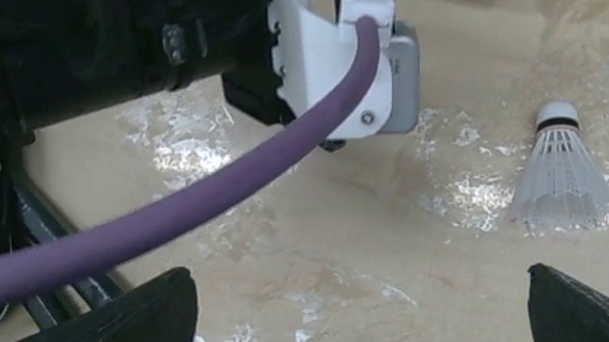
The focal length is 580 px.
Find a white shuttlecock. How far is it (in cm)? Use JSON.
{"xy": [563, 192], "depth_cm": 32.6}
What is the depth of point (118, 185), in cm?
44.1
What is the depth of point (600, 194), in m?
0.334
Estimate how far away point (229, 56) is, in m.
0.259
